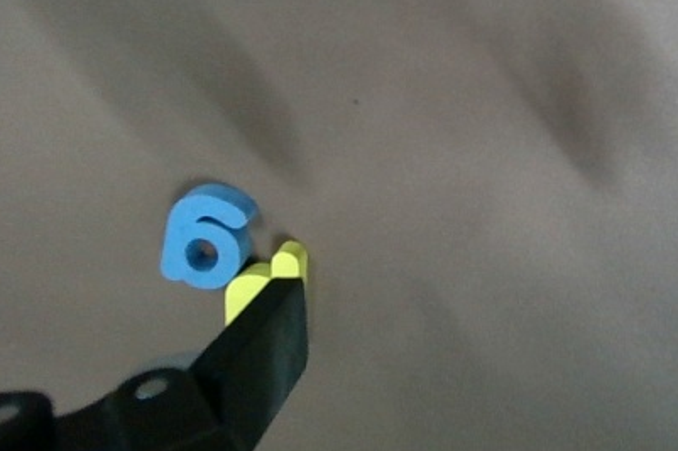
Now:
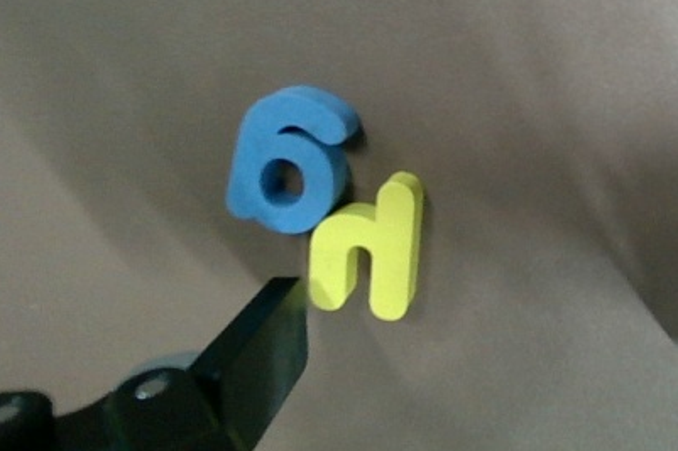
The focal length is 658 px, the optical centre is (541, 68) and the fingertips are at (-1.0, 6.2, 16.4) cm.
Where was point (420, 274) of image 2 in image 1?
[309, 309]
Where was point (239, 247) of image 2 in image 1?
[173, 298]
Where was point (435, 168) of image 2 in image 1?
[314, 238]
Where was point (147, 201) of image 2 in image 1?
[100, 273]
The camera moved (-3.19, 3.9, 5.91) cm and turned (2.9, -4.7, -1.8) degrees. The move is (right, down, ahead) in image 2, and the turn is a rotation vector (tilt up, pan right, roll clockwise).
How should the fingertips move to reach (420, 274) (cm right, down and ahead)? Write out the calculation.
In image 1: (309, 309)
Lens distortion: small
Corrected for the turn = (309, 309) rotated by (-2.9, 4.7, 1.8) degrees = (356, 334)
Parallax in x = 356 - 420 = -64 px
Pixels from centre = 356 - 541 = -185 px
Depth = (focal length * move right - pixels from centre * move ahead) / parallax = (658 * (-3.19) - (-185) * 5.91) / (-64) = (-2099.02 - (-1093.35)) / (-64) = -1005.67 / (-64) = 15.7 cm
Right of the camera = (x - centre x) * depth / focal length = (420 - 541) * 15.7 / 658 = -2.9 cm
Down from the camera = (y - centre y) * depth / focal length = (274 - 68) * 15.7 / 658 = 4.9 cm
From the fingertips = (right, down, depth) - fingertips = (-2.9, 4.9, 15.7) - (-1.0, 6.2, 16.4) = (-1.9, -1.3, -0.7) cm
Between the fingers? maybe
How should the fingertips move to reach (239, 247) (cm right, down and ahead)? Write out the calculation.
In image 1: (173, 298)
Lens distortion: small
Corrected for the turn = (173, 298) rotated by (-2.9, 4.7, 1.8) degrees = (228, 315)
Parallax in y = 315 - 247 = 68 px
Pixels from centre = 315 - 68 = 247 px
Depth = (focal length * move down - pixels from centre * move ahead) / parallax = (658 * 3.9 - 247 * 5.91) / 68 = (2566.2 - 1459.77) / 68 = 1106.43 / 68 = 16.3 cm
Right of the camera = (x - centre x) * depth / focal length = (239 - 541) * 16.3 / 658 = -7.5 cm
Down from the camera = (y - centre y) * depth / focal length = (247 - 68) * 16.3 / 658 = 4.4 cm
From the fingertips = (right, down, depth) - fingertips = (-7.5, 4.4, 16.3) - (-1.0, 6.2, 16.4) = (-6.5, -1.8, -0.1) cm
Between the fingers? no
